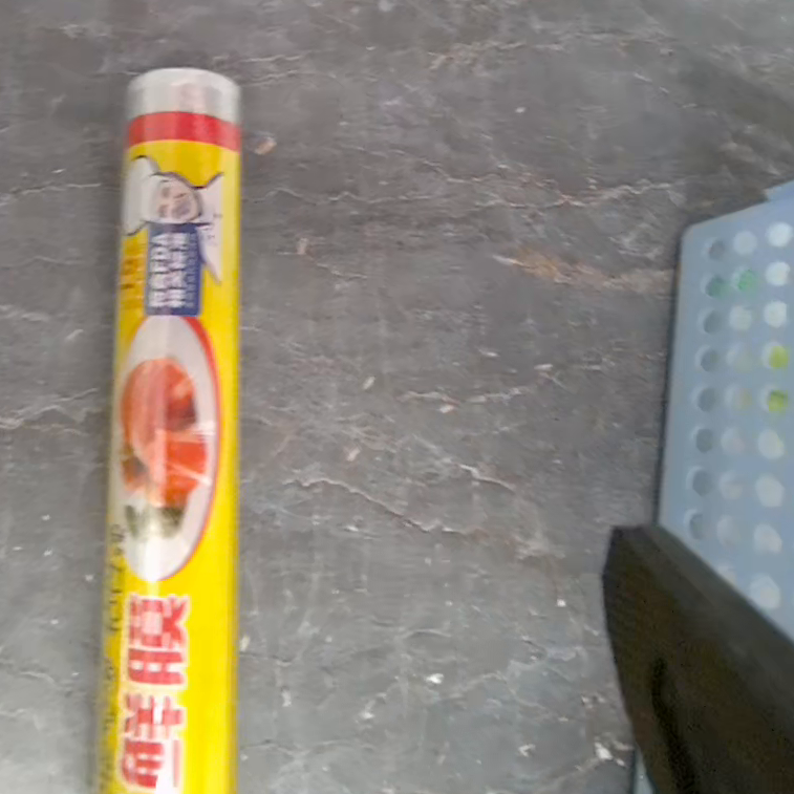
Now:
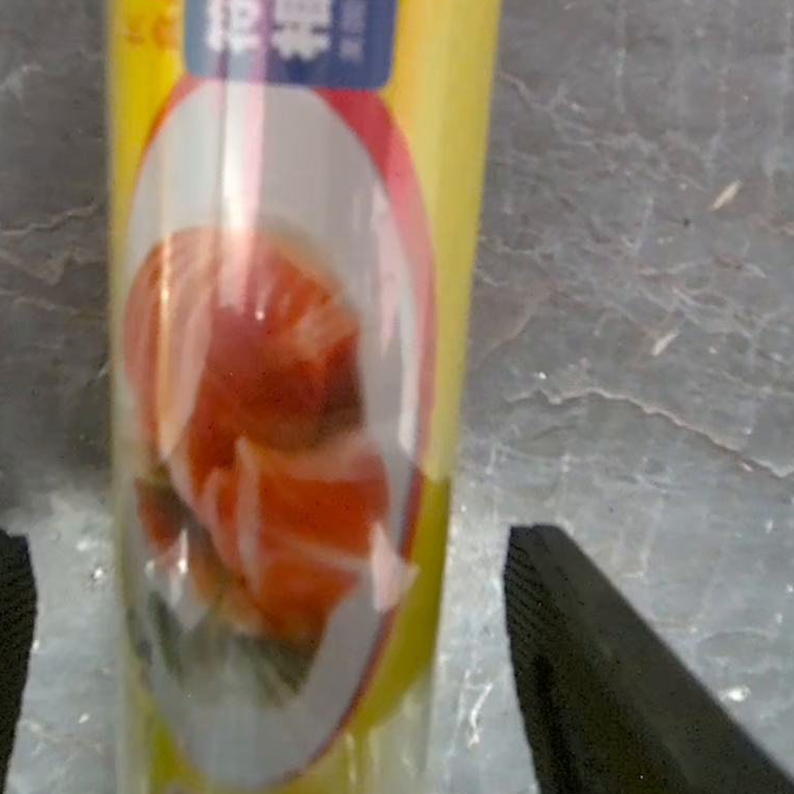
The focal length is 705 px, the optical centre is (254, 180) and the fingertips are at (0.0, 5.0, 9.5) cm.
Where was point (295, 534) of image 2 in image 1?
[176, 463]
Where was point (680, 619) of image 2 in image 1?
[392, 621]
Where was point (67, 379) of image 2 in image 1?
[83, 468]
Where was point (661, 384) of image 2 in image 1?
[355, 476]
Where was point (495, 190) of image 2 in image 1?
[266, 380]
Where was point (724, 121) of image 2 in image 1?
[361, 350]
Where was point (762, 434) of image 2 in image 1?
[412, 506]
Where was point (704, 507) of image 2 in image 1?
[390, 548]
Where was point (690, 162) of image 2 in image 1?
[349, 367]
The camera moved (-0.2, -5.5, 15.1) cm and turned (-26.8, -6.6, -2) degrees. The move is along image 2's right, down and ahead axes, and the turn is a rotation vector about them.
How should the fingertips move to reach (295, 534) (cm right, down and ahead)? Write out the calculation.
Same point in image 1: (176, 463)
Lens distortion: small
With the camera's turn undone = (176, 463) rotated by (26.8, 6.6, 2) degrees = (258, 117)
Disparity in y = 117 - 534 = -417 px
Pixels from centre = 117 - 180 = -63 px
Depth = (focal length * move down - pixels from centre * move ahead) / disparity = (705 * (-5.5) - (-63) * 15.1) / (-417) = (-3877.5 - (-951.3)) / (-417) = -2926.2 / (-417) = 7.0 cm
Right of the camera: about 0.4 cm
Down from the camera: about 3.3 cm
Offset = (right, down, depth) - fingertips = (0.4, 3.3, 7.0) - (0.0, 5.0, 9.5) = (0.4, -1.7, -2.5) cm
Would the fingertips close on that exact spot? no
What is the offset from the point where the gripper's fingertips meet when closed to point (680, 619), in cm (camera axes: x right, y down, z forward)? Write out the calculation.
Same point in image 1: (392, 621)
Lens distortion: small
With the camera's turn undone = (392, 621) rotated by (26.8, 6.6, 2) degrees = (443, 255)
Disparity in y = 255 - 619 = -364 px
Pixels from centre = 255 - 180 = 75 px
Depth = (focal length * move down - pixels from centre * move ahead) / disparity = (705 * (-5.5) - 75 * 15.1) / (-364) = (-3877.5 - 1132.5) / (-364) = -5010 / (-364) = 13.8 cm
Right of the camera: about 8.4 cm
Down from the camera: about 8.1 cm
Offset = (right, down, depth) - fingertips = (8.4, 8.1, 13.8) - (0.0, 5.0, 9.5) = (8.4, 3.1, 4.3) cm
Would the fingertips close on that exact spot? no
